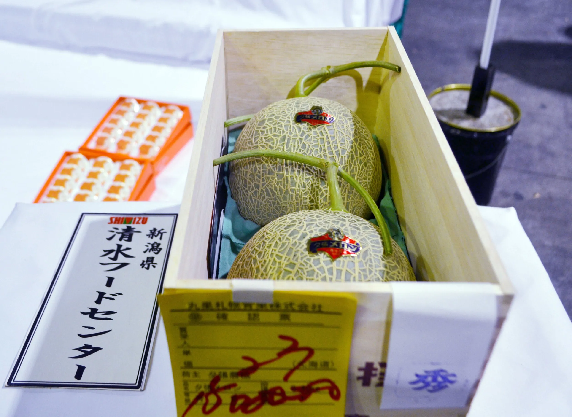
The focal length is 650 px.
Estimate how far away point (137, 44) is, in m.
1.081
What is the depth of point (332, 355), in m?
0.428
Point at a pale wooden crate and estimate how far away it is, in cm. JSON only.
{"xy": [405, 152], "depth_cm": 59.3}
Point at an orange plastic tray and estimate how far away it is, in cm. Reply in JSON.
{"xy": [138, 189], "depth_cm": 76.2}
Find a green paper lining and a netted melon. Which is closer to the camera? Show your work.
Green paper lining: pixel (247, 229), depth ≈ 63.2 cm
Netted melon: pixel (321, 237), depth ≈ 48.4 cm
Depths: 48.4 < 63.2
Closer to the camera: netted melon
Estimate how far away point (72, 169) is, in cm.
80.3
